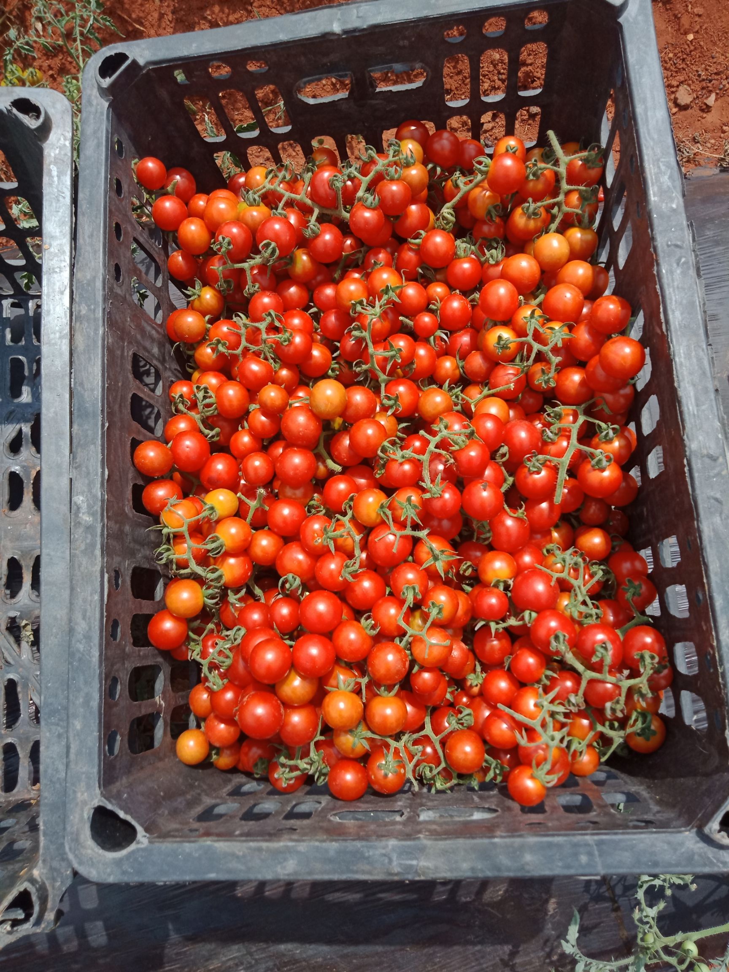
Can I get the width of the pile of cherry tomato, in meters? Roughly is fine.
=> 0.33 m
